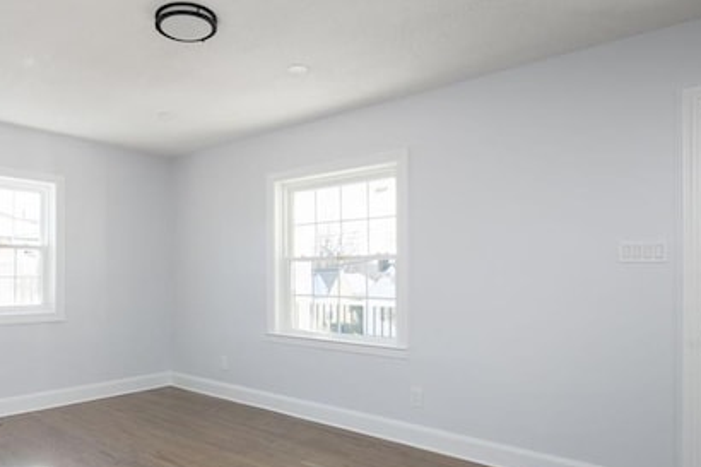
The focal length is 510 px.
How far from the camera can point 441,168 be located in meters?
3.91

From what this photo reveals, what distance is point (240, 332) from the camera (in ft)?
16.4

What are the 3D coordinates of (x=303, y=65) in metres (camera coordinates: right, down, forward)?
(-0.33, -1.09, 3.46)

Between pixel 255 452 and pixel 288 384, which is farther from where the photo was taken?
pixel 288 384

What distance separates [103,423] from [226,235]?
7.15ft

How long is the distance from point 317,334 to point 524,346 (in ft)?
5.92

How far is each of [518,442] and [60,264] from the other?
4240 millimetres

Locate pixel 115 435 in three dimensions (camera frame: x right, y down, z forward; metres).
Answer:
(-1.85, 1.59, 3.67)

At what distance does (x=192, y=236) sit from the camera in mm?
5530

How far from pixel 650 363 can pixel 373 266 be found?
6.47ft

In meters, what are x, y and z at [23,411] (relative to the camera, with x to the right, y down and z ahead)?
(-2.99, 1.62, 4.15)

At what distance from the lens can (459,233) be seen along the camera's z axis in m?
3.81

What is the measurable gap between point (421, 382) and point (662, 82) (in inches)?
92.1

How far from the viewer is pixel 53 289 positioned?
4570 millimetres

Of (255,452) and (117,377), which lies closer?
(255,452)

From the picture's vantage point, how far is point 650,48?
3248mm

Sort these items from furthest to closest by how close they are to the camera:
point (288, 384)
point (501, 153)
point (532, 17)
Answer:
point (288, 384), point (501, 153), point (532, 17)

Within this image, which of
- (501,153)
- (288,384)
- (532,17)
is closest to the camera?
(532,17)

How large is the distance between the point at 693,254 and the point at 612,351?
0.66 meters

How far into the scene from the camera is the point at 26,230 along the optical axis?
4.50 meters

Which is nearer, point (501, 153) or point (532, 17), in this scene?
point (532, 17)

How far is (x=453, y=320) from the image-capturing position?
3769 millimetres

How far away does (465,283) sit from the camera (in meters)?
3.75
